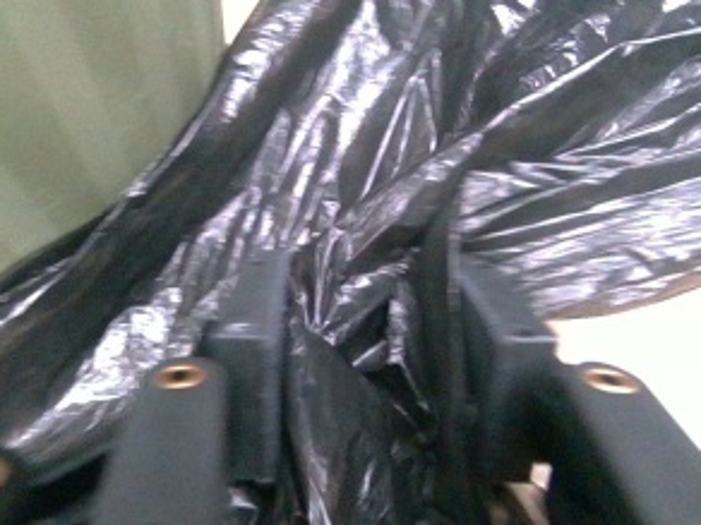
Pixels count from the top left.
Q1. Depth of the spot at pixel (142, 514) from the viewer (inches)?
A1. 1.8

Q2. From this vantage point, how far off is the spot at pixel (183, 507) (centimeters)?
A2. 4.7

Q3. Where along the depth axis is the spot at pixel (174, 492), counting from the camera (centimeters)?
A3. 4.8

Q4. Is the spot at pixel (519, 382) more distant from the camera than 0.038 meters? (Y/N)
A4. Y

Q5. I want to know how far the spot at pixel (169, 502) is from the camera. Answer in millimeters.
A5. 47

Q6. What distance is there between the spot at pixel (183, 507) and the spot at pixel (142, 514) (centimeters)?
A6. 0.4

